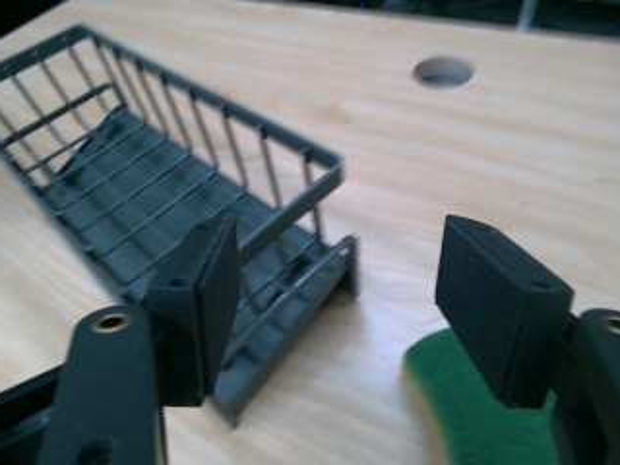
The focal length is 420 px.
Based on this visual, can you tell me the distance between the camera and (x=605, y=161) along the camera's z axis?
0.28 m

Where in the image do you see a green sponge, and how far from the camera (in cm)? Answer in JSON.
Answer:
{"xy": [465, 411], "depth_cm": 16.5}

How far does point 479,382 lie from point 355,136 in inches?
8.07

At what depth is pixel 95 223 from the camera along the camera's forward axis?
24.6 cm

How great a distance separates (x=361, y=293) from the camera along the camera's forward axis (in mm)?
236

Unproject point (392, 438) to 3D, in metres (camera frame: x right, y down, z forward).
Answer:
(0.037, 0.092, 0.188)

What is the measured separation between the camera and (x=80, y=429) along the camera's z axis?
47 mm

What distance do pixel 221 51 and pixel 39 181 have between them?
219 mm

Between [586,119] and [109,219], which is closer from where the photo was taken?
[109,219]

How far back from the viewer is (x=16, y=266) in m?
0.28

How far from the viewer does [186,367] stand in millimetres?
73

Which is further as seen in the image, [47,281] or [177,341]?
[47,281]

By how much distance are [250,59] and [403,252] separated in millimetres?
276

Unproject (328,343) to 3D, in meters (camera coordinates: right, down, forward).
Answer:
(0.010, 0.058, 0.220)

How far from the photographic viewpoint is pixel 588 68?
13.31 inches

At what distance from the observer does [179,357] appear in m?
0.07

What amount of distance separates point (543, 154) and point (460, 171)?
0.06 meters

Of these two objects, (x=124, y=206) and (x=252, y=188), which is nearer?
(x=124, y=206)
